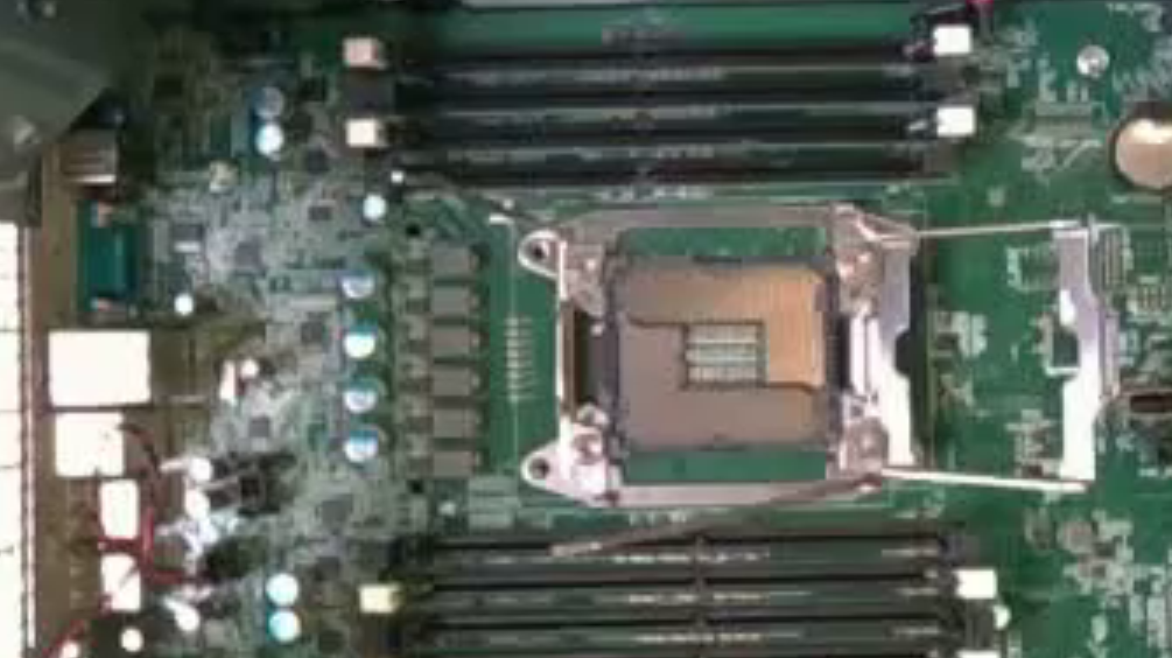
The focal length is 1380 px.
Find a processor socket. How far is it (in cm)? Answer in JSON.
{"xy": [732, 376], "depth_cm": 35.6}
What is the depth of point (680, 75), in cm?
35.9
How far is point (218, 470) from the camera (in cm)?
35.0
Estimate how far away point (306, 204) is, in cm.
35.9
